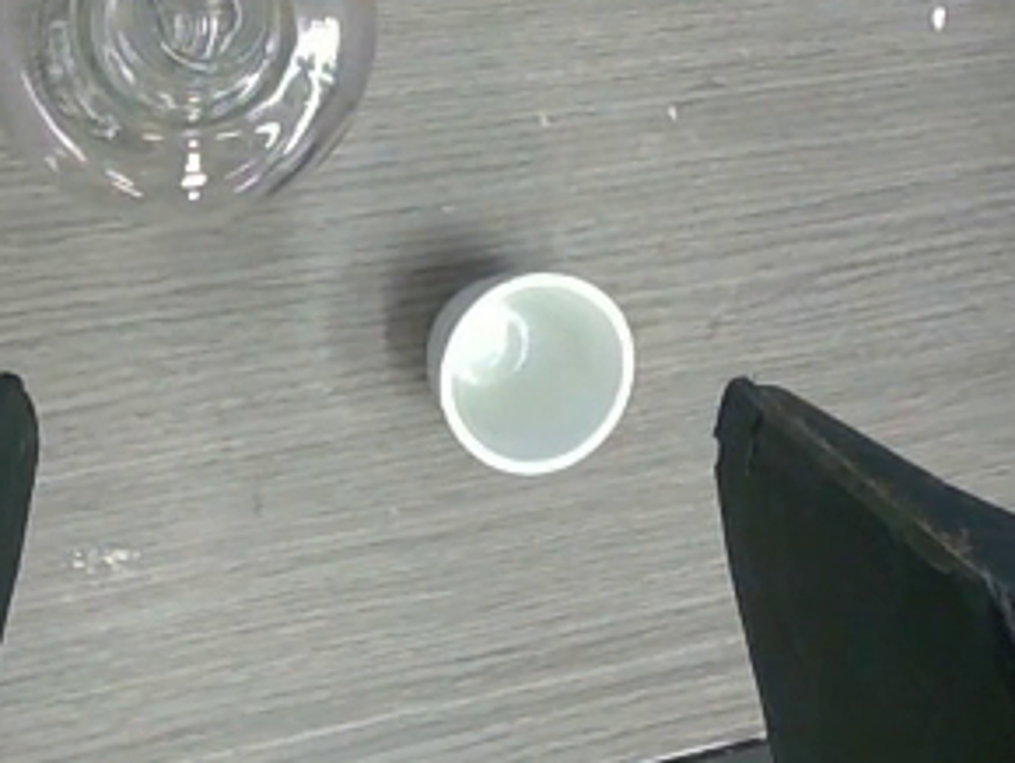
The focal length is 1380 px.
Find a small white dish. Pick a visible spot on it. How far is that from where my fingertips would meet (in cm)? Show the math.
Where the fingertips would meet: at (371, 404), depth: about 14.9 cm
Small white dish: at (526, 348), depth: about 31.5 cm
Forward = object depth - fingertip depth = 31.5 - 14.9 = 16.6 cm
Right of the fingertips: about 3.2 cm
Down from the fingertips: about 0.8 cm
Straight-line distance = sqrt(forward^2 + right^2 + down^2) = sqrt(16.6^2 + 3.2^2 + 0.8^2) = 16.9 cm
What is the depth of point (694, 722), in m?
0.369
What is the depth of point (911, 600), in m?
0.094
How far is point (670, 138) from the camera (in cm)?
34.6
